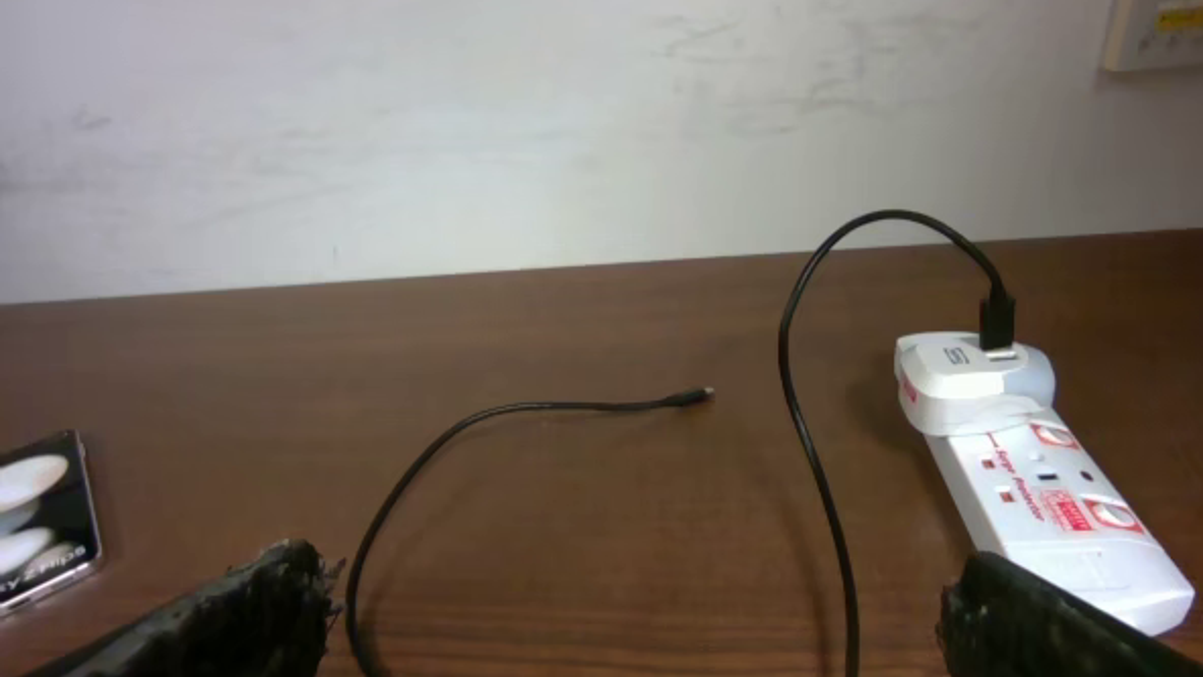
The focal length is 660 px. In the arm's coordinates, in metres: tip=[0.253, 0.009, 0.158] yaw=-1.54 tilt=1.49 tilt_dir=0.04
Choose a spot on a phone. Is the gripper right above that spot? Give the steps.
Phone: at (51, 551)
Spot straight below the gripper: below the image
Error right in the image ≈ -0.345 m
Error up in the image ≈ 0.185 m
Image right, in the arm's axes = (cos(yaw), sin(yaw)) = (cos(-1.54), sin(-1.54)) = (0.031, -1.000)
Image up, in the arm's axes = (-sin(yaw), cos(yaw)) = (1.000, 0.031)
Move = error right × image right + error up × image up = -0.345 × (0.031, -1.000) + 0.185 × (1.000, 0.031) = (0.174, 0.351) m
Goal = tip + move = (0.253, 0.009) + (0.174, 0.351) = (0.427, 0.360) m
Length of the move = √(0.174² + 0.351²) = 0.392 m
Lined up (within 0.02 m)? 0.392 ≥ 0.02, so no
